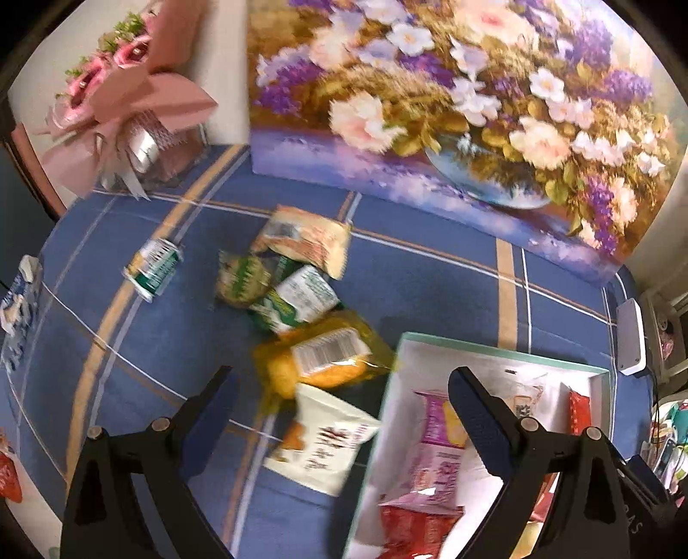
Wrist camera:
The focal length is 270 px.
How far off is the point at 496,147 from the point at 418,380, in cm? 25 cm.
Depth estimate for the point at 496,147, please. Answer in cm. 22 cm.
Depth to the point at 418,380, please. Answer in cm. 21 cm.
